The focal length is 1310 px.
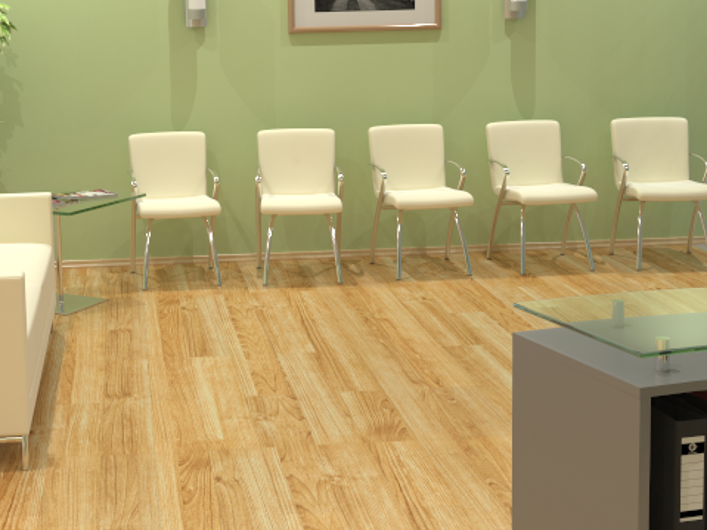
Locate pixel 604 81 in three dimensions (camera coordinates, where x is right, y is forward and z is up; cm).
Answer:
(164, 877, 121)

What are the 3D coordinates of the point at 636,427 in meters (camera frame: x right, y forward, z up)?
(0.47, 2.30, -0.27)

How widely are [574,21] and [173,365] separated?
3.93 m

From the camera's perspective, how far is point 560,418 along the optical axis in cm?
251

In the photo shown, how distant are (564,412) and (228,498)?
236 centimetres

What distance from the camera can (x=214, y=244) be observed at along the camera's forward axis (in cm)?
790

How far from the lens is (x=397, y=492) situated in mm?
4709

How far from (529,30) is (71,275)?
336 centimetres

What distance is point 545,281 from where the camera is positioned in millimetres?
7998

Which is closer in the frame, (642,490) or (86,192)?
(642,490)

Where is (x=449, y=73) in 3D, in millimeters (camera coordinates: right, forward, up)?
(623, 8575, 1252)

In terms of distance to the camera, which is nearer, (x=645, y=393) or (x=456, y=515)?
(x=645, y=393)

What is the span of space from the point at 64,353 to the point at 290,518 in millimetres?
2336

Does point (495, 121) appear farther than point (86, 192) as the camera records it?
Yes

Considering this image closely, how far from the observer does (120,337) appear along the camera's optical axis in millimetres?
6719

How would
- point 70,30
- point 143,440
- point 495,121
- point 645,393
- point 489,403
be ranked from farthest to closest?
point 495,121
point 70,30
point 489,403
point 143,440
point 645,393

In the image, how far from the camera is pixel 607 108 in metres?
8.81

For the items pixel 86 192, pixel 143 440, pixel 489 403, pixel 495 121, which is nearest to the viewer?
pixel 143 440

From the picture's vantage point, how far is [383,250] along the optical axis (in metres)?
8.73

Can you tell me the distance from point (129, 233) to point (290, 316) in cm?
175

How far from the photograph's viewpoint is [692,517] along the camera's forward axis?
2420 millimetres

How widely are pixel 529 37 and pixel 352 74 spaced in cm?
119

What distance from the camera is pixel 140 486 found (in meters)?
4.73
